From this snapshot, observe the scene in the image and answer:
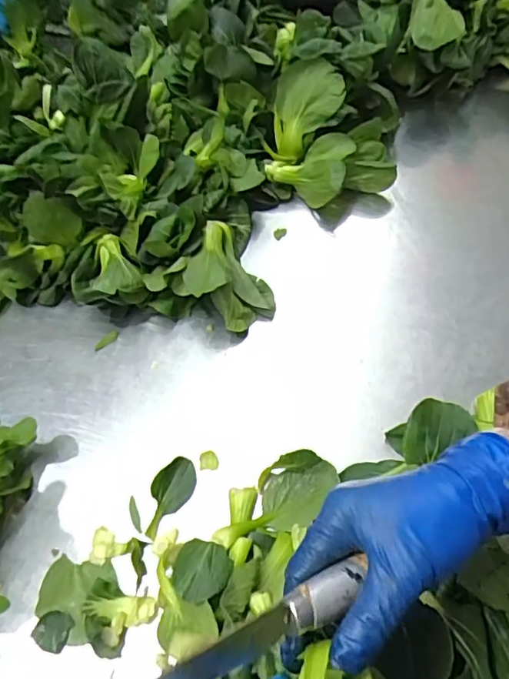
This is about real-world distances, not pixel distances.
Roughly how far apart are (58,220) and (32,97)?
0.520 ft

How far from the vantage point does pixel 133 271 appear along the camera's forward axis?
516 mm

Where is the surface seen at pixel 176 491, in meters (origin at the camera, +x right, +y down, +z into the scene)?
(-0.065, 0.126, 0.446)

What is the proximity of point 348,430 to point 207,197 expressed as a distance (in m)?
0.272

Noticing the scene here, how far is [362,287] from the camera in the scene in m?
0.552

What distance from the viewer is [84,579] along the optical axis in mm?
415

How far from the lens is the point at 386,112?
28.29 inches

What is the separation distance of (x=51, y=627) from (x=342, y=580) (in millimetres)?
252

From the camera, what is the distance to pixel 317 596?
0.259 metres

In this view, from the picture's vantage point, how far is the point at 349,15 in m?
0.754

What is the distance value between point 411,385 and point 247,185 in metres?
0.274

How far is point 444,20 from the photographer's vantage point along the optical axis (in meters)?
0.620

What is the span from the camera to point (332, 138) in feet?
1.883

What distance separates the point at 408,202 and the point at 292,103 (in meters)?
0.169

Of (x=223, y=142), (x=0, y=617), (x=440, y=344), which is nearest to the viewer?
(x=0, y=617)

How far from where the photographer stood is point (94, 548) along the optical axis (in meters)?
0.427

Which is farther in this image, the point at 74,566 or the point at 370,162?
the point at 370,162

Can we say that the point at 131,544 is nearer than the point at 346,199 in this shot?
Yes

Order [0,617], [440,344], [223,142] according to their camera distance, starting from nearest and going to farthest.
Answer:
1. [0,617]
2. [440,344]
3. [223,142]

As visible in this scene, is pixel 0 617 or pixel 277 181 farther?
pixel 277 181

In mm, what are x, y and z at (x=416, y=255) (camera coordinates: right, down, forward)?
(170, -88, 564)

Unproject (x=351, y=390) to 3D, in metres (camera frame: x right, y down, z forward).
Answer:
(0.089, 0.047, 0.490)

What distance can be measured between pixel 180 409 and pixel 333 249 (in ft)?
0.819
